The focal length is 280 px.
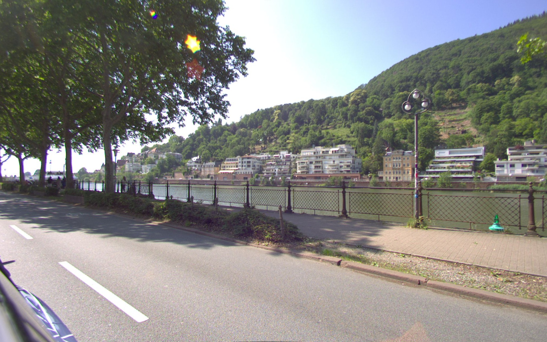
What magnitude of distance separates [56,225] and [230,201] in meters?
7.15

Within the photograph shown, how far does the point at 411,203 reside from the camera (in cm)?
866

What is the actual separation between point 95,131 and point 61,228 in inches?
1369

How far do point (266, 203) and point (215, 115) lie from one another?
1204cm

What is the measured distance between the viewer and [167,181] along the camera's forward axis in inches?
721

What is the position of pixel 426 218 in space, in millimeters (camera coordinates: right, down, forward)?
(4554, 1362, 8235)

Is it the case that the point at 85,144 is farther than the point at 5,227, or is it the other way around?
the point at 85,144

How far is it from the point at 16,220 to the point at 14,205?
8.42 metres

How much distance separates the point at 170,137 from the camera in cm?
3042

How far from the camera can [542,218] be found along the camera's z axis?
6972 mm

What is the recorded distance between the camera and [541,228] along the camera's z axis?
22.2 feet

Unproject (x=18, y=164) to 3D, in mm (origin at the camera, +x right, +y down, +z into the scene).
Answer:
(-38460, -754, 43576)

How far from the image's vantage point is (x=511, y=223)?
7.15 m

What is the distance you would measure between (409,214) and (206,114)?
18.2 metres

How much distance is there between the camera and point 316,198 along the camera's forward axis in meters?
11.0

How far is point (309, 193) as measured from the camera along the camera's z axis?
1114 centimetres

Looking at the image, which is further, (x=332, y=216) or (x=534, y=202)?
(x=332, y=216)

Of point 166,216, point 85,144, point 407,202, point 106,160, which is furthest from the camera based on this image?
point 85,144

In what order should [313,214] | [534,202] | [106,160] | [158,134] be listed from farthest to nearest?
[158,134], [106,160], [313,214], [534,202]

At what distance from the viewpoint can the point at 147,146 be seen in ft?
110

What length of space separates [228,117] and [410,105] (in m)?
16.0

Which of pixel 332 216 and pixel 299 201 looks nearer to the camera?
pixel 332 216

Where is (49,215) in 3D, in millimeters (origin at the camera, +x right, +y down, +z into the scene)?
(-9255, 1844, 11968)
